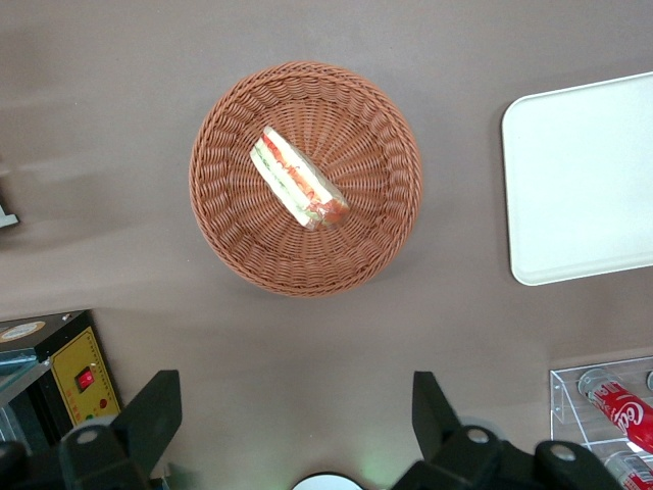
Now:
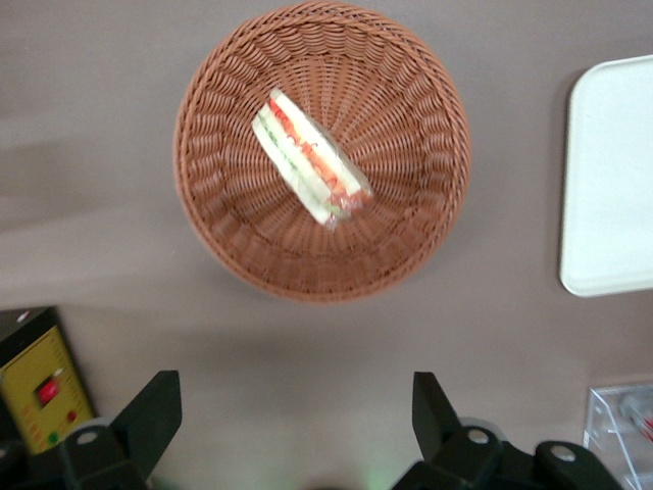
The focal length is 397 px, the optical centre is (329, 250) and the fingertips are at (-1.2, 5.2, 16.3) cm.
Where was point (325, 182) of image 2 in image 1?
[305, 195]
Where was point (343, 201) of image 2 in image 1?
[319, 209]
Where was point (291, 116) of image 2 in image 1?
[279, 147]
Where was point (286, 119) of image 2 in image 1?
[275, 149]
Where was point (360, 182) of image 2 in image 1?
[334, 194]
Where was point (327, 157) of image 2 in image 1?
[306, 176]
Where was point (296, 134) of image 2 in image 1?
[283, 160]
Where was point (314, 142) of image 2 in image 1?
[297, 165]
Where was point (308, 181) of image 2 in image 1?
[293, 195]
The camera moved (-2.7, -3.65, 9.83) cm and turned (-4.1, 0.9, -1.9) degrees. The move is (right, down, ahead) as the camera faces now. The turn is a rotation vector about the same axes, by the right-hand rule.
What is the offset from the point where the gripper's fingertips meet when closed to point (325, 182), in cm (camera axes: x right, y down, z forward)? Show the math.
In image 1: (305, 195)
Lens distortion: small
With the camera's turn undone = (305, 195) rotated by (4.1, -0.9, 1.9) degrees = (301, 165)
Parallax in x = 301 - 325 = -24 px
Pixels from centre = 301 - 329 = -28 px
Depth = (focal length * move right - pixels from centre * move ahead) / parallax = (397 * (-2.7) - (-28) * 9.83) / (-24) = (-1071.9 - (-275.24)) / (-24) = -796.66 / (-24) = 33.2 cm
Right of the camera = (x - centre x) * depth / focal length = (325 - 329) * 33.2 / 397 = -0.3 cm
Down from the camera = (y - centre y) * depth / focal length = (182 - 250) * 33.2 / 397 = -5.7 cm
From the fingertips = (right, down, depth) - fingertips = (-0.3, -5.7, 33.2) - (-1.2, 5.2, 16.3) = (0.9, -10.9, 16.9) cm
Would the fingertips close on that exact spot? no
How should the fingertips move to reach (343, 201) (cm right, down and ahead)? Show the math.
In image 1: (319, 209)
Lens distortion: small
With the camera's turn undone = (319, 209) rotated by (4.1, -0.9, 1.9) degrees = (314, 180)
Parallax in x = 314 - 343 = -29 px
Pixels from centre = 314 - 329 = -15 px
Depth = (focal length * move right - pixels from centre * move ahead) / parallax = (397 * (-2.7) - (-15) * 9.83) / (-29) = (-1071.9 - (-147.45)) / (-29) = -924.45 / (-29) = 31.9 cm
Right of the camera = (x - centre x) * depth / focal length = (343 - 329) * 31.9 / 397 = 1.1 cm
Down from the camera = (y - centre y) * depth / focal length = (201 - 250) * 31.9 / 397 = -3.9 cm
From the fingertips = (right, down, depth) - fingertips = (1.1, -3.9, 31.9) - (-1.2, 5.2, 16.3) = (2.3, -9.1, 15.6) cm
Would the fingertips close on that exact spot? no
